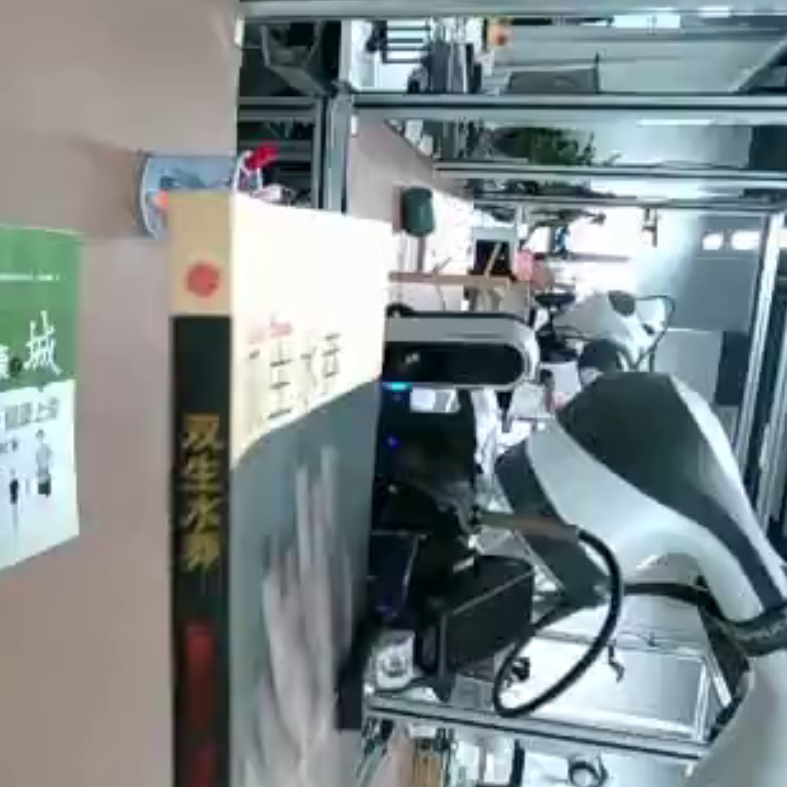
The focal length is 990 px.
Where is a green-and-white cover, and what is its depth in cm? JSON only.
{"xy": [6, 281], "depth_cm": 65.9}
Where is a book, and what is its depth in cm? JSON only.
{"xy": [278, 283], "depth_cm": 18.7}
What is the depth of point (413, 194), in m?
2.425
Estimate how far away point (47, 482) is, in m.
0.746
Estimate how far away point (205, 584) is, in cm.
16.4
